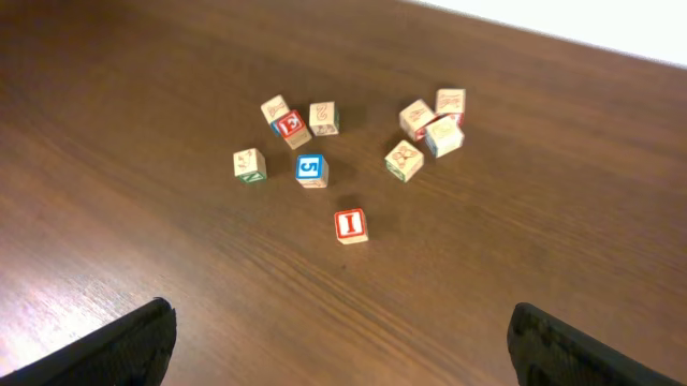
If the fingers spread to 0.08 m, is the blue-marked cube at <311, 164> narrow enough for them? Yes
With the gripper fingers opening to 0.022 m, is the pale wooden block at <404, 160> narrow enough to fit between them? No
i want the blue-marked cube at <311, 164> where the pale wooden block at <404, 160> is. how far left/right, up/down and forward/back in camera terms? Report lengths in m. 0.102 right, 0.003 up, 0.021 back
